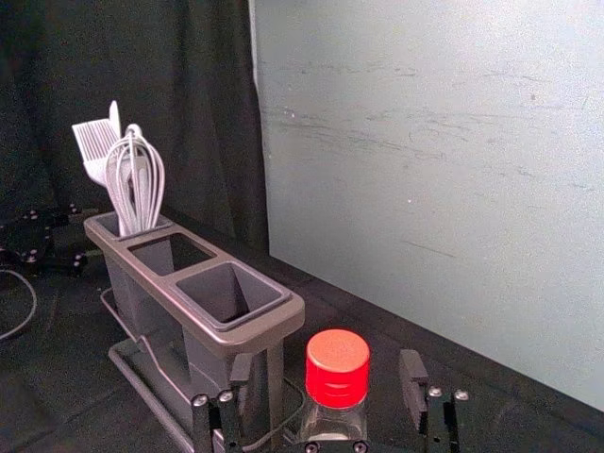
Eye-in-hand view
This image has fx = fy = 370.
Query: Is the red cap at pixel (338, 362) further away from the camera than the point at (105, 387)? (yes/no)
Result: no
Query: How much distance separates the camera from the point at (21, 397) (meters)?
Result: approximately 0.362 meters
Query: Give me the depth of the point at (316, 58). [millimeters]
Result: approximately 830 millimeters
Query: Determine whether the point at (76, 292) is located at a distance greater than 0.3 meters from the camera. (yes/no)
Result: yes
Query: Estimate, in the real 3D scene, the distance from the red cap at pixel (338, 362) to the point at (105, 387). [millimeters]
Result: approximately 315 millimeters
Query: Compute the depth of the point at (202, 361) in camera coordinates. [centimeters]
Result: approximately 24.1 centimeters
